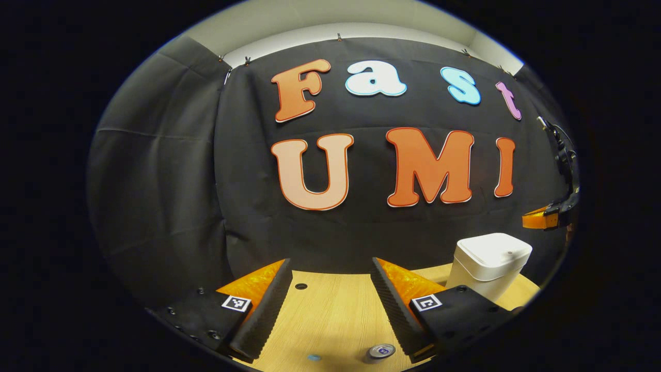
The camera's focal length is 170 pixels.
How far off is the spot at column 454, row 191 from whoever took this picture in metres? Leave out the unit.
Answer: 0.491
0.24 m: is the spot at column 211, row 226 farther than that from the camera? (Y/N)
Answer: Y.
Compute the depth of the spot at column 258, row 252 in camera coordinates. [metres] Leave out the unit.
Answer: 0.642
